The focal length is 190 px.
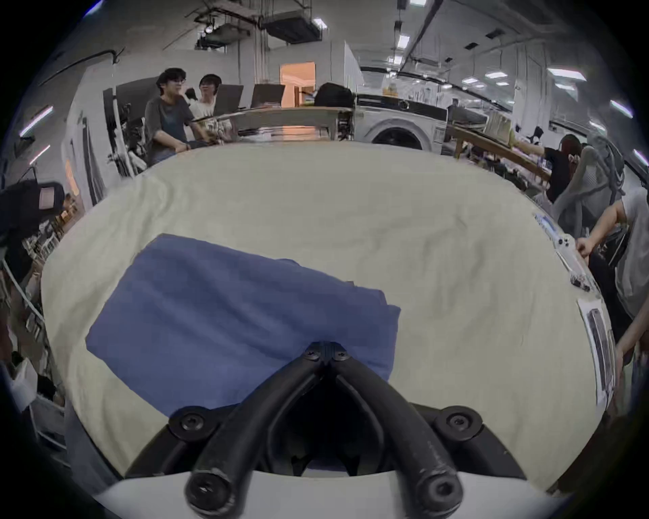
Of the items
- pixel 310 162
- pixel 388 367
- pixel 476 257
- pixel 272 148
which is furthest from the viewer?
pixel 272 148

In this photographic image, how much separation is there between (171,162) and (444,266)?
113.1 centimetres

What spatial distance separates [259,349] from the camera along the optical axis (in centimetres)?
11.1

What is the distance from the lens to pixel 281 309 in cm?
11.2

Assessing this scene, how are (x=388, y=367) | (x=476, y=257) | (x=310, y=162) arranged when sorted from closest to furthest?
1. (x=388, y=367)
2. (x=476, y=257)
3. (x=310, y=162)

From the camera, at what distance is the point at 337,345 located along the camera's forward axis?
0.333ft

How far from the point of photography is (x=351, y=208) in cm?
27.1

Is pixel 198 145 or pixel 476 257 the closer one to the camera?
pixel 476 257

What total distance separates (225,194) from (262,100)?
131.9 cm

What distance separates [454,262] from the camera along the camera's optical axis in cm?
19.2

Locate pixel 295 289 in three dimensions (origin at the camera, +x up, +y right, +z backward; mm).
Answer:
(-18, -17, -113)

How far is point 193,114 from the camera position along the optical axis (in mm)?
1087

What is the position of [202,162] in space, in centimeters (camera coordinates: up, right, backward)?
(35.3, -44.4, -54.9)

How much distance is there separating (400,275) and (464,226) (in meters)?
0.18

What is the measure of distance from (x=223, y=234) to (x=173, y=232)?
100 millimetres

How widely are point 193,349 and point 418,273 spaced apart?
0.682 feet

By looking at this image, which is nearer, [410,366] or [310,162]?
[410,366]

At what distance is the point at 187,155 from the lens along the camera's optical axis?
76.4cm

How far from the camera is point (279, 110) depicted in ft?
2.80

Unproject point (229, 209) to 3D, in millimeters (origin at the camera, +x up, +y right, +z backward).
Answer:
(80, -150, -273)

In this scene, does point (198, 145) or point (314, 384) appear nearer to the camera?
point (314, 384)

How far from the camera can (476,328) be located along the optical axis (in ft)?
0.44

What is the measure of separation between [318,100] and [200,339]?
4.209 ft
